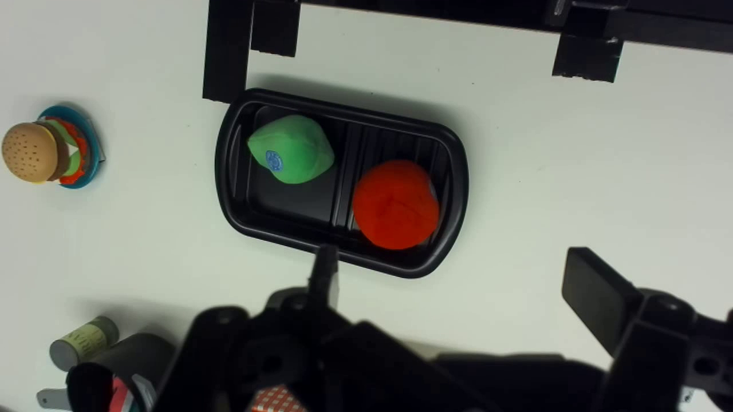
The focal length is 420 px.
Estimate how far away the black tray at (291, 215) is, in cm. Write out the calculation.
Physical size ≈ 25.4 cm
Opposite edges: (215, 158), (465, 210)
Size in the image = √((465 - 215)² + (210 - 158)²) = 255 px
Distance from the camera = focal length · physical size / size in the image = 420 · 25.4 / 255 = 41.8 cm
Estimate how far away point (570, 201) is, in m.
0.386
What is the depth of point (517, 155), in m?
0.387
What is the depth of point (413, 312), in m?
0.450
